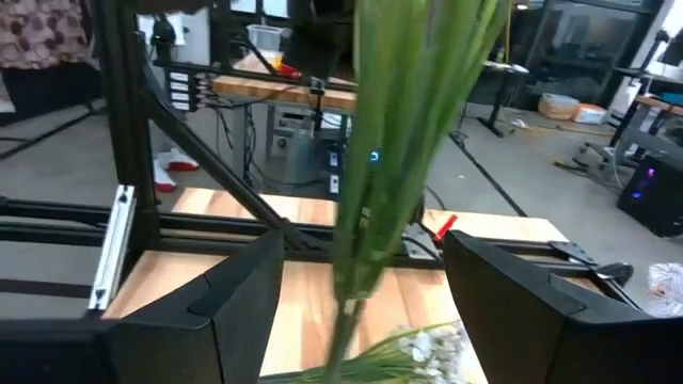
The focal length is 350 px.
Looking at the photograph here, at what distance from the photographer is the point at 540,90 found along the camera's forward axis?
16.377ft

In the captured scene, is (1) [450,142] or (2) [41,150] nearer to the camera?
(2) [41,150]

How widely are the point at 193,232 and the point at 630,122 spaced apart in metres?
4.112

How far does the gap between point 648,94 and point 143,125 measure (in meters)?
4.248

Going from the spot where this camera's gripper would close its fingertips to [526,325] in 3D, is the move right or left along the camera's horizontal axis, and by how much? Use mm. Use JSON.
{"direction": "right", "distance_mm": 27}

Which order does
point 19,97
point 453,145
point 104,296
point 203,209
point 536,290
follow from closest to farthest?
point 536,290 < point 104,296 < point 203,209 < point 19,97 < point 453,145

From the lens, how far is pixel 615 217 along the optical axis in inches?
106.48

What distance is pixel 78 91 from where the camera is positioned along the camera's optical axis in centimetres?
317.0

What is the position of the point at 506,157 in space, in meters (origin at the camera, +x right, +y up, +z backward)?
(1.741, 0.333, -3.601)

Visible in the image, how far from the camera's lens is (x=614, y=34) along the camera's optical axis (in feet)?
15.021

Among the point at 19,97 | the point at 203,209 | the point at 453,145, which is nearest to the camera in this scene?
the point at 203,209

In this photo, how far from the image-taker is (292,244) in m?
0.524

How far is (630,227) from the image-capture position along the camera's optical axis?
2.573 m

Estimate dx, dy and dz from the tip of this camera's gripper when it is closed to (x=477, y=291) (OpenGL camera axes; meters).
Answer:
(0.024, -0.007, 0.022)

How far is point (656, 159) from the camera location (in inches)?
104.01

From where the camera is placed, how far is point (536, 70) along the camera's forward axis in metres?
4.895

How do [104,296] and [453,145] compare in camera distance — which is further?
[453,145]

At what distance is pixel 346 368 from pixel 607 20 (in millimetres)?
5955

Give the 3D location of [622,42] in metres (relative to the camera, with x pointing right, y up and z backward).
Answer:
(3.809, 1.977, -4.602)

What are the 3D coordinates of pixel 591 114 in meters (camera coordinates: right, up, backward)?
(3.597, 1.062, -4.884)

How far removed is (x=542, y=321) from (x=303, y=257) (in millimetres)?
484

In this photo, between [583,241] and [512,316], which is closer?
[512,316]

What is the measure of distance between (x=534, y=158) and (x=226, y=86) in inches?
134.63

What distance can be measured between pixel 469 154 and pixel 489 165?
0.856 feet

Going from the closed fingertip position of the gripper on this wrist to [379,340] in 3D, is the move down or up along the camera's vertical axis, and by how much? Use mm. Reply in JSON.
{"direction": "down", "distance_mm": 168}

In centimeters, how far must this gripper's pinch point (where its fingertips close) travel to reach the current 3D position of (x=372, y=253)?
0.6

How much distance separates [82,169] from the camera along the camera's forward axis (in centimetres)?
233.1
